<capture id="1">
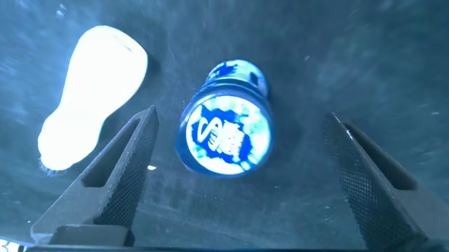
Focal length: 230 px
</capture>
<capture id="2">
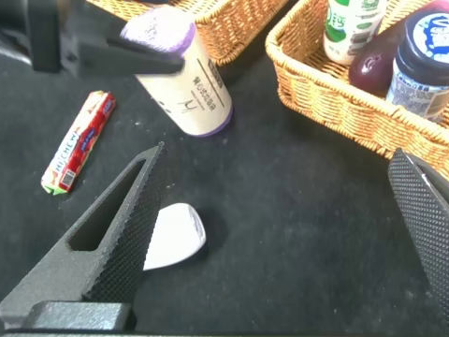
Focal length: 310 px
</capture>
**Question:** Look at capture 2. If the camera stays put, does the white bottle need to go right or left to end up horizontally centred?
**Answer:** Left

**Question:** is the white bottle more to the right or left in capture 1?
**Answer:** Left

